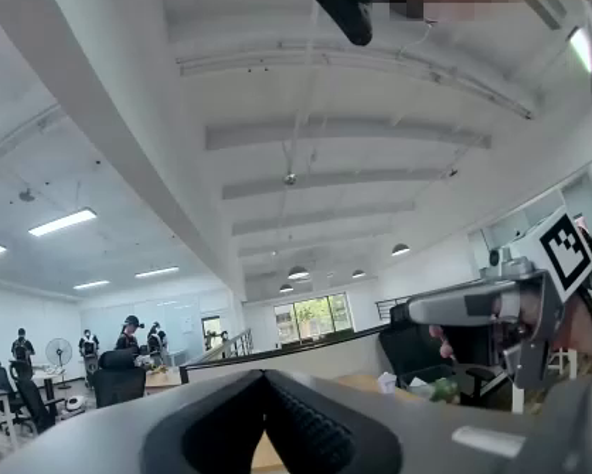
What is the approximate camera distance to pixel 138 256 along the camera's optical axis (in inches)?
210.84

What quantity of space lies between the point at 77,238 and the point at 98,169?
2.541m

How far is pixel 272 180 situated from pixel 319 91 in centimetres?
200.8

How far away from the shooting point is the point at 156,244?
4944mm

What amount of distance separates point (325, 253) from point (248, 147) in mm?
4625

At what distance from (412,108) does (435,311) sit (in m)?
3.980

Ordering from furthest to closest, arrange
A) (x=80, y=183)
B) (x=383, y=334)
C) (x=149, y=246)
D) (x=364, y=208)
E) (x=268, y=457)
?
(x=364, y=208)
(x=149, y=246)
(x=80, y=183)
(x=383, y=334)
(x=268, y=457)

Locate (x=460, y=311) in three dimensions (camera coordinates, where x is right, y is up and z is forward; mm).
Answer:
(148, -61, 161)

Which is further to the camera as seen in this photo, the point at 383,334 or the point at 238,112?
the point at 238,112

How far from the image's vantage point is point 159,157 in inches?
45.38

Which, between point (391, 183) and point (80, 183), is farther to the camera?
point (391, 183)

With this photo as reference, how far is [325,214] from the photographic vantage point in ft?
19.169

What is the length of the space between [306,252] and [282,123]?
4.574 meters

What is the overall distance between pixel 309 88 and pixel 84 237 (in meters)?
5.298

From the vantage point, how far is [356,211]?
603.1 cm

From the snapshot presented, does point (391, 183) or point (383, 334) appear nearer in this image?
point (383, 334)

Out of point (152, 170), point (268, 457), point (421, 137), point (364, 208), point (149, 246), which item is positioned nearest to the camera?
point (268, 457)

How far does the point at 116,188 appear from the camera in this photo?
284.7 cm

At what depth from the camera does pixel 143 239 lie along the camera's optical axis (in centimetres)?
458.0

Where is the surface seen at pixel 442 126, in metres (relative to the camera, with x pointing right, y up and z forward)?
(2.728, 2.105, 3.524)

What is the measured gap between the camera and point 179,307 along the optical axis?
528.0cm

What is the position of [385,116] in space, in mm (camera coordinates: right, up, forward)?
(1416, 1896, 3140)

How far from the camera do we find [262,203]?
4.759 meters
